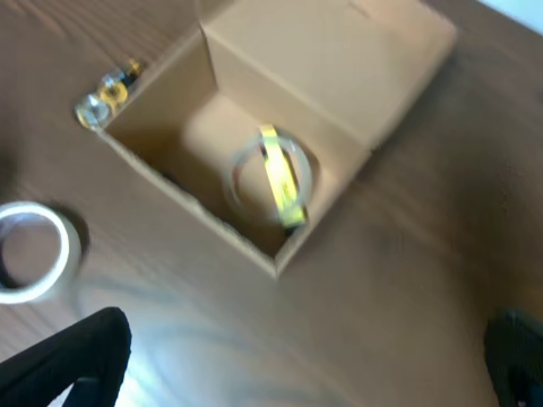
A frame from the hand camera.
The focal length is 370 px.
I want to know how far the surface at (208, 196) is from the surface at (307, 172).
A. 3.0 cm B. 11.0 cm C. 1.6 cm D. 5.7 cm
B. 11.0 cm

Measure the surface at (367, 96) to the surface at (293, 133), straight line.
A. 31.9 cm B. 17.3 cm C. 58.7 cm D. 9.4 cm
D. 9.4 cm

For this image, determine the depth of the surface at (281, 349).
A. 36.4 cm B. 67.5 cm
A. 36.4 cm

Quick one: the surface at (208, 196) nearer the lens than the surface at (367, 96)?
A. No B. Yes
A. No

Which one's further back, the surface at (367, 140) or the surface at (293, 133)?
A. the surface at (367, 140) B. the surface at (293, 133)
B. the surface at (293, 133)

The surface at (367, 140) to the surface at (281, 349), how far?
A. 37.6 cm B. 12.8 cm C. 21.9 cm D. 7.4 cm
C. 21.9 cm

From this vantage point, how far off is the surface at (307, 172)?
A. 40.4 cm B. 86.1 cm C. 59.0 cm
A. 40.4 cm

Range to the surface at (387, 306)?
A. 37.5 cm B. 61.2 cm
A. 37.5 cm

